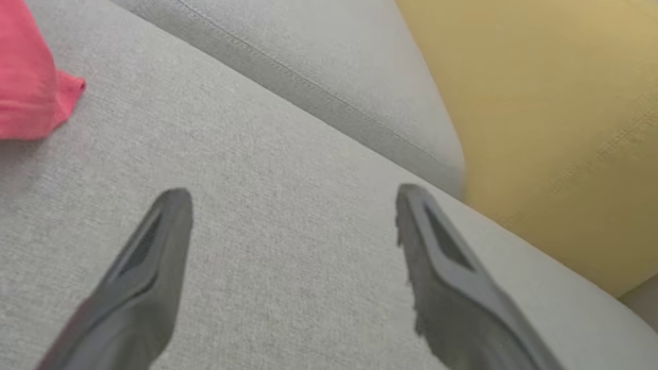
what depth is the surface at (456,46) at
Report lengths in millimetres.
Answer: Roughly 1074 millimetres.
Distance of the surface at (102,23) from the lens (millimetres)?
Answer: Roughly 376 millimetres.
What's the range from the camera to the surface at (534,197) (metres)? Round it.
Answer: Roughly 0.77 metres.
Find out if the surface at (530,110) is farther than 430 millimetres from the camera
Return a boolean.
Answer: True
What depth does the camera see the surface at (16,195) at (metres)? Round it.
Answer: Roughly 0.23 metres.
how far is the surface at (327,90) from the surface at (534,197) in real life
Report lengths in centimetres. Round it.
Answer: Roughly 34 centimetres.
